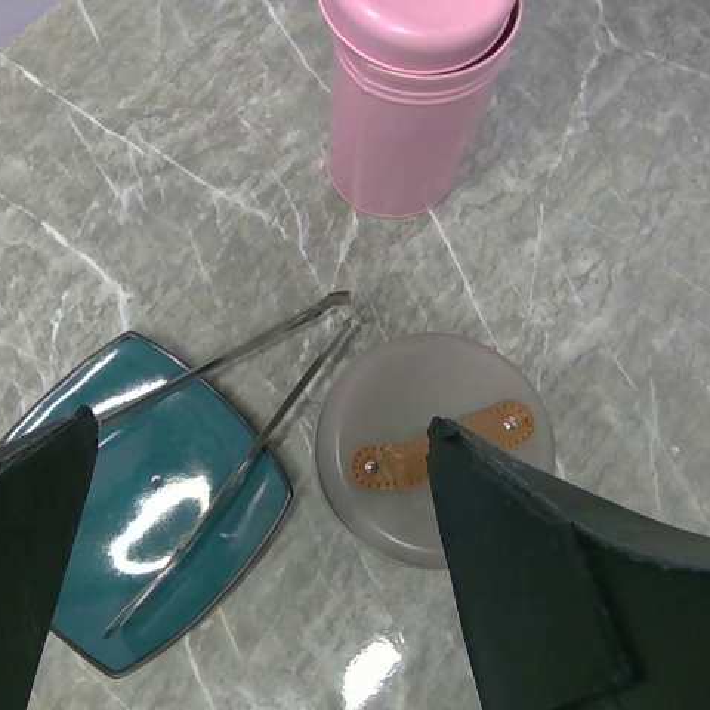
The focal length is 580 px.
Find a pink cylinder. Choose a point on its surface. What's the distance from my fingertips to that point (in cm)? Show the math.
Where the fingertips would meet: pixel (260, 427), depth: about 14.9 cm
Pink cylinder: pixel (406, 126), depth: about 34.8 cm
Ahead = object depth - fingertip depth = 34.8 - 14.9 = 19.9 cm
Right of the fingertips: about 8.0 cm
Down from the fingertips: about -15.8 cm
Total distance = sqrt(ahead^2 + right^2 + down^2) = sqrt(19.9^2 + 8.0^2 + (-15.8)^2) = 26.6 cm
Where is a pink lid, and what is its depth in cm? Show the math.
Position in the image: (411, 36)
Edge pixels: (339, 36), (499, 36)
Size in the image = 499 - 339 = 160 px
Physical size: about 8.4 cm
Distance = focal length * physical size / size in the image = 580 * 8.4 / 160 = 30.4 cm
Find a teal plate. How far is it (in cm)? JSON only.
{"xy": [169, 454], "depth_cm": 40.3}
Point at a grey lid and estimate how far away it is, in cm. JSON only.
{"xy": [408, 380], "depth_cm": 26.0}
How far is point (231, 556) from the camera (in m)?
0.381
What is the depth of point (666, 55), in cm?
48.4
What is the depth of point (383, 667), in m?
0.381
